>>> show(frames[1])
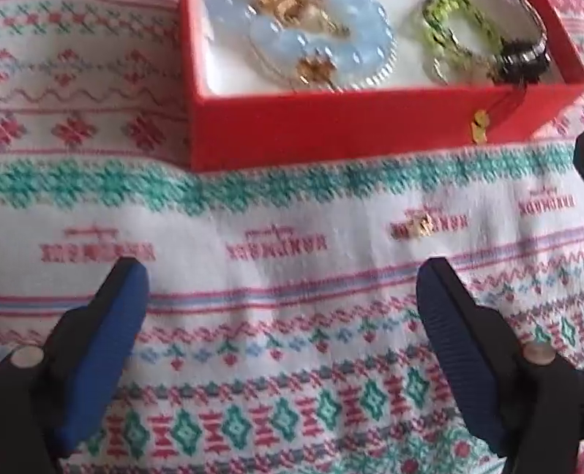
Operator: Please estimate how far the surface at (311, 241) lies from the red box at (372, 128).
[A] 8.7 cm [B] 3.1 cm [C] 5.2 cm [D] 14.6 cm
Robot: C
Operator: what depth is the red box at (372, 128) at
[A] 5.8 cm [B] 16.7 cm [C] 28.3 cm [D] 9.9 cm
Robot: B
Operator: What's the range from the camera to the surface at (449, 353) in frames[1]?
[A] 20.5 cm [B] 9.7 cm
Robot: B
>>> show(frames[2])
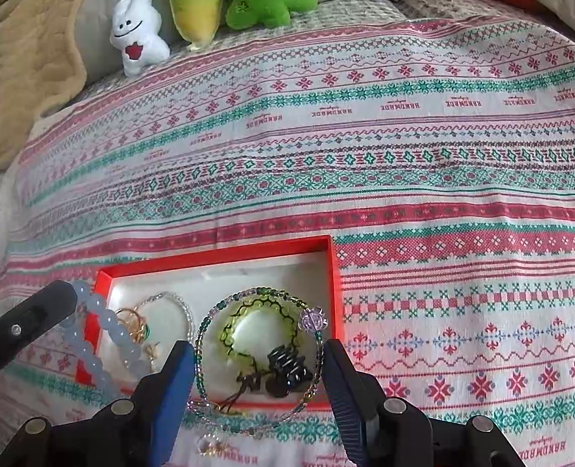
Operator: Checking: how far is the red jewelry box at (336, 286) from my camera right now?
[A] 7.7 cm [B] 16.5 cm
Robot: B
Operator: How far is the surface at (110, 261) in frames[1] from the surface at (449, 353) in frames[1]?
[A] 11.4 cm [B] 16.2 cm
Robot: A
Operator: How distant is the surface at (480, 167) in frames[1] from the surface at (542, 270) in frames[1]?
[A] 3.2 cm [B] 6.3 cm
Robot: B
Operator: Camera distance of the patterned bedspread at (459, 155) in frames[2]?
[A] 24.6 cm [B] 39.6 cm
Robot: A
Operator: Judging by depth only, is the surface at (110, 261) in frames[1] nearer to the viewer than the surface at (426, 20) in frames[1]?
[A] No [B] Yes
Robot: B
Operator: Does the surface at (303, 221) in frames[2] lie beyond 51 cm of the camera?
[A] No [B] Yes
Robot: A
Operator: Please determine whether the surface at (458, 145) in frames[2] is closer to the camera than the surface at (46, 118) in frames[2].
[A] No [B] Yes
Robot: B
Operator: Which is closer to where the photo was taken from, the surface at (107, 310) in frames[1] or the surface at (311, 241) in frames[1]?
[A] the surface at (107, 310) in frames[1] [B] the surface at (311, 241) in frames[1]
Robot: A
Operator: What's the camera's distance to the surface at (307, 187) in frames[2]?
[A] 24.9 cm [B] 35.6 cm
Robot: A
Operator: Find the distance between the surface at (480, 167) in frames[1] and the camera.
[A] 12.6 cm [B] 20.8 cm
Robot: B
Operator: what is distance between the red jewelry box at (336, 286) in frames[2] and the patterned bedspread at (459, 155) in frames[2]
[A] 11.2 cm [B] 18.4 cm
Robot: B
